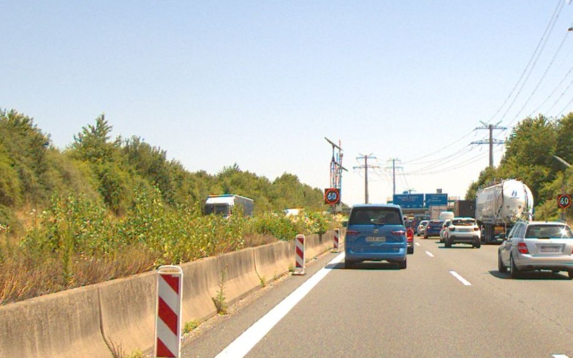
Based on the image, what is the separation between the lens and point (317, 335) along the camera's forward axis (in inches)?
509

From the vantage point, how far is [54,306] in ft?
28.8

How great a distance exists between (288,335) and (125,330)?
2840 mm

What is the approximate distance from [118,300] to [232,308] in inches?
238

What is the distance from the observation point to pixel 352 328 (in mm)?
13675

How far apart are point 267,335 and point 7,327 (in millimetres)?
5689

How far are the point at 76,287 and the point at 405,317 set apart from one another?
670cm

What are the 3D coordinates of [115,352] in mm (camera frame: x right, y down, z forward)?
(-1650, 1607, 9988)

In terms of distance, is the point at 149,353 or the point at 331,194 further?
the point at 331,194

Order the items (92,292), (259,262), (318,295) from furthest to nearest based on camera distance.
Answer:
1. (259,262)
2. (318,295)
3. (92,292)

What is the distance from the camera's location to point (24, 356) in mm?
7968

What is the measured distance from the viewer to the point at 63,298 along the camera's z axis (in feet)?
29.7

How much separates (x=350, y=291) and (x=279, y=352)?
9.07 meters

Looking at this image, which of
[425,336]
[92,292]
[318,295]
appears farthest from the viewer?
[318,295]

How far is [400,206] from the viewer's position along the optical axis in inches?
1175

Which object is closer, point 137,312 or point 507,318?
point 137,312

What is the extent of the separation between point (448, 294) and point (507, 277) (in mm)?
6118

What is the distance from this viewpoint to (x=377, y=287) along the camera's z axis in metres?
21.8

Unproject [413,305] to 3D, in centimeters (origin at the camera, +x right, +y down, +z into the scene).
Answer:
(223, 210, 1749)

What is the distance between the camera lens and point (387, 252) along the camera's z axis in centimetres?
2953

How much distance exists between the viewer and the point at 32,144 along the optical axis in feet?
264

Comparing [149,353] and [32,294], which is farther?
[149,353]

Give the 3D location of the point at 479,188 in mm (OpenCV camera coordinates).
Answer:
(14095, 634, 72972)
